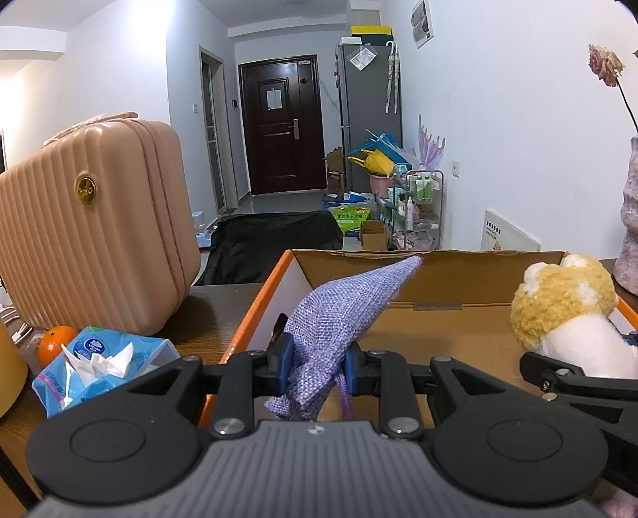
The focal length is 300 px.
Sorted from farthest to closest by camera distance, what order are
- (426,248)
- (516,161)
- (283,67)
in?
(283,67) > (426,248) > (516,161)

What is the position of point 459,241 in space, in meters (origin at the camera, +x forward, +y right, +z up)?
(1.571, 0.812, 0.142)

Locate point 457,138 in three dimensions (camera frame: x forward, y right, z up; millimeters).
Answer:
(1423, 777, 714)

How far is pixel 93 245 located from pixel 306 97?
4.447m

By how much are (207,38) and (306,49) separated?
5.091 feet

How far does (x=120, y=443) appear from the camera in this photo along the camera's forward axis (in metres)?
0.044

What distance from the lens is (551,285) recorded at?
0.442ft

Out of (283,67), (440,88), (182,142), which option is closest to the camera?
(440,88)

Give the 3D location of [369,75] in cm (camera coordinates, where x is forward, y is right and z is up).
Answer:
(230.5, 47.9, 174.8)

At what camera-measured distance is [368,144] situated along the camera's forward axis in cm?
238.7

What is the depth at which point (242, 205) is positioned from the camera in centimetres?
406.8

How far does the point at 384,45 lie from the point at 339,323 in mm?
3013

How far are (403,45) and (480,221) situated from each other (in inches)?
71.81

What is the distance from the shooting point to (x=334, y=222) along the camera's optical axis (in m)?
1.020

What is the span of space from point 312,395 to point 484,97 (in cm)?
145.1

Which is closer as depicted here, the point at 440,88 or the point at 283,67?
the point at 440,88

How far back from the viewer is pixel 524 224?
93.0cm

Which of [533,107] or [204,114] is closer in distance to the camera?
[533,107]

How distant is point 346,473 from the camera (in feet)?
0.149

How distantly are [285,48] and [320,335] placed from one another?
185.48 inches

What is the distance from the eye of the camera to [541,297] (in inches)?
5.42

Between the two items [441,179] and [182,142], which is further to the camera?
[182,142]

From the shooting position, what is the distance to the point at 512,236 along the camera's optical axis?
99.6cm
